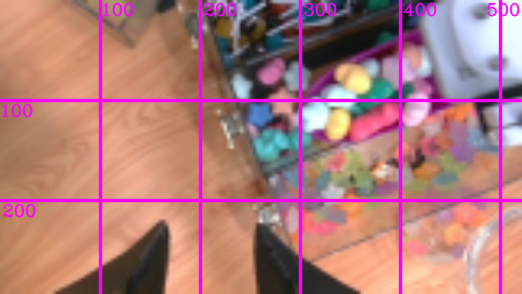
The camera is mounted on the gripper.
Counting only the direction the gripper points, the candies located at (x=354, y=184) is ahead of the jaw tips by 12.7 cm.
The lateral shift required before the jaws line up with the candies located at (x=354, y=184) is 12.6 cm right.
